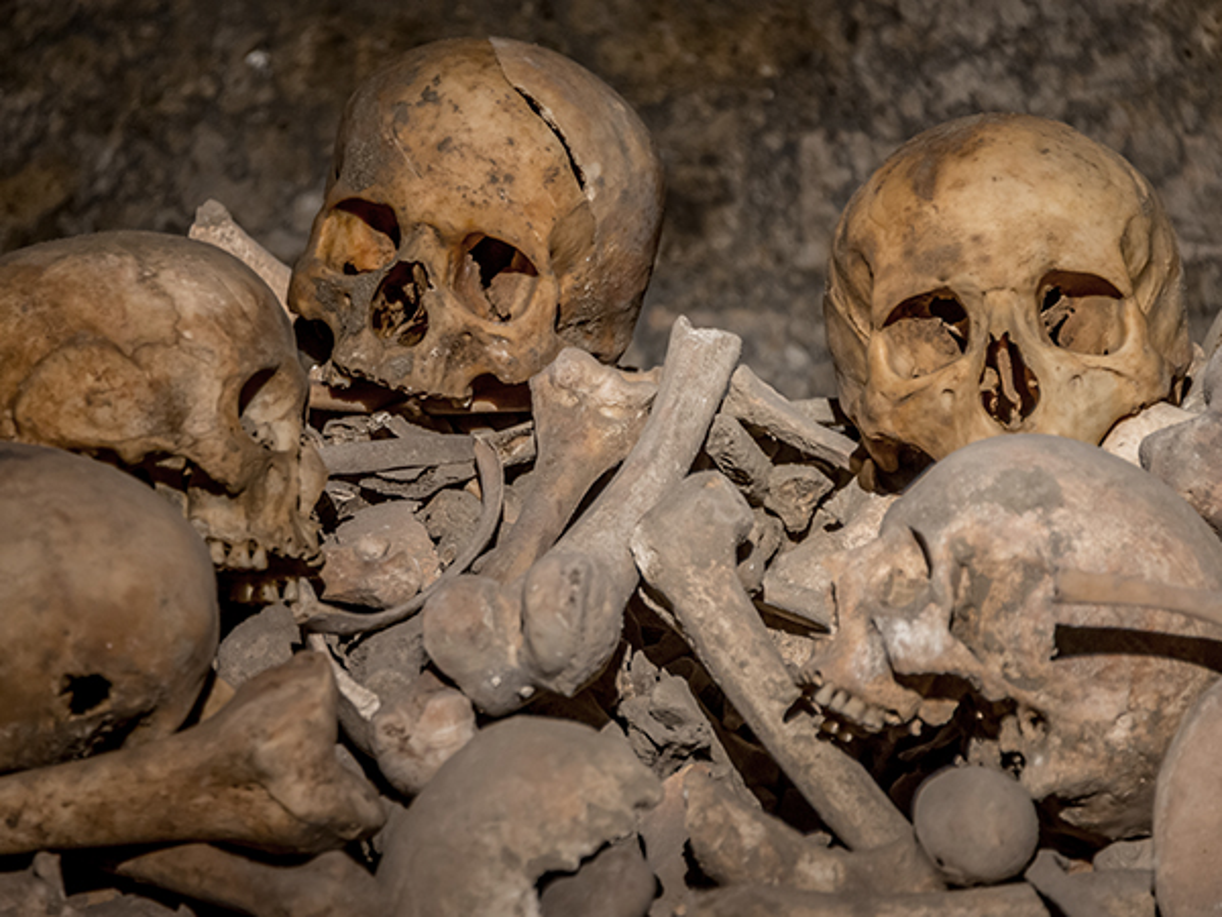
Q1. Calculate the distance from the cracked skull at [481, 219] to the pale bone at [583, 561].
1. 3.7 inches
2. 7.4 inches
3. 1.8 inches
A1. 2. 7.4 inches

